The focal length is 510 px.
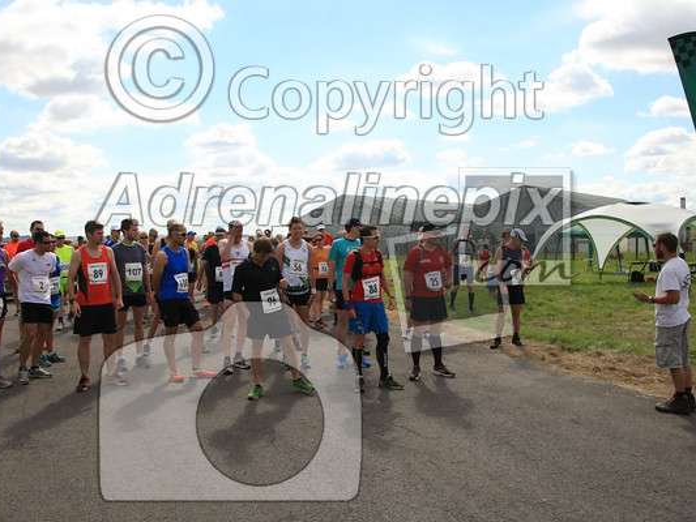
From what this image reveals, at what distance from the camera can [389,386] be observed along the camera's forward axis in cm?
657

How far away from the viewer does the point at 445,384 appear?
6.78 meters

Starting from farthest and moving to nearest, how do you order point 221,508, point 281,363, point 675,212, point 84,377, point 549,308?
1. point 675,212
2. point 549,308
3. point 281,363
4. point 84,377
5. point 221,508

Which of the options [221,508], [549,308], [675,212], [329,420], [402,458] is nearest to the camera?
[221,508]

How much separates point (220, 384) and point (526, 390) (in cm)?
390

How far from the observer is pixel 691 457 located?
14.6ft

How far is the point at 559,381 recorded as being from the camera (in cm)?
694

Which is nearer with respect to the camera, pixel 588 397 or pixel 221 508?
pixel 221 508

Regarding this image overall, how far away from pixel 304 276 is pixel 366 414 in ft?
8.40

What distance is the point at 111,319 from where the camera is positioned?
6.53 m

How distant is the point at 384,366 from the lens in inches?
260

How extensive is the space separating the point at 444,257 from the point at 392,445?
3.35 meters

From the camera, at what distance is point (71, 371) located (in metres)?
7.55

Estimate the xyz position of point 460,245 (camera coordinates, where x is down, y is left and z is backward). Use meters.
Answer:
(-0.42, -3.15, -14.52)

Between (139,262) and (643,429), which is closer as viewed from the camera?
(643,429)

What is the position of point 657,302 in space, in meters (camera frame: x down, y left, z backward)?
(0.44, -3.31, -5.57)

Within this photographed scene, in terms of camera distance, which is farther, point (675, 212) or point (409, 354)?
point (675, 212)

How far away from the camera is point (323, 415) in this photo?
5433 mm

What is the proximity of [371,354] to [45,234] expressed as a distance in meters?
5.26

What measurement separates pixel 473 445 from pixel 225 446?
222 centimetres

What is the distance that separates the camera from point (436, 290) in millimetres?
7181

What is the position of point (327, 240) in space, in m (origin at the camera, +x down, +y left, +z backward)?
(-0.53, 0.55, -13.51)

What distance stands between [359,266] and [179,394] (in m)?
2.70
